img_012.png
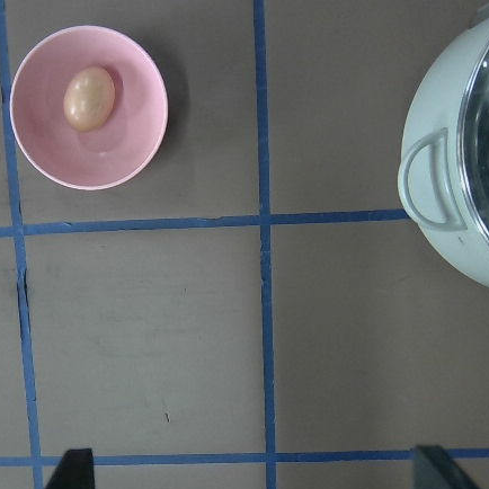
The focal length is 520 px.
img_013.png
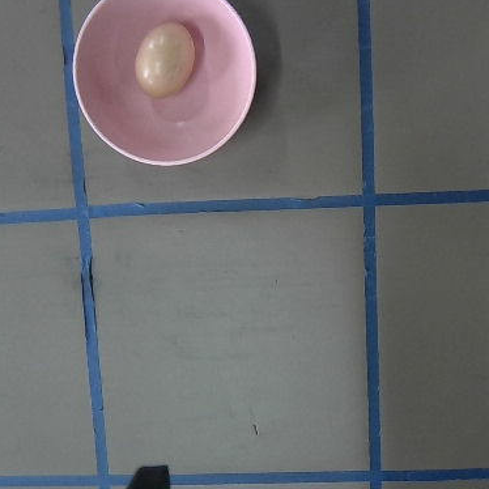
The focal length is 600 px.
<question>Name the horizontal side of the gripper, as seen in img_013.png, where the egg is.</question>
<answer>left</answer>
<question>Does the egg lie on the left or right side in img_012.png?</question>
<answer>left</answer>
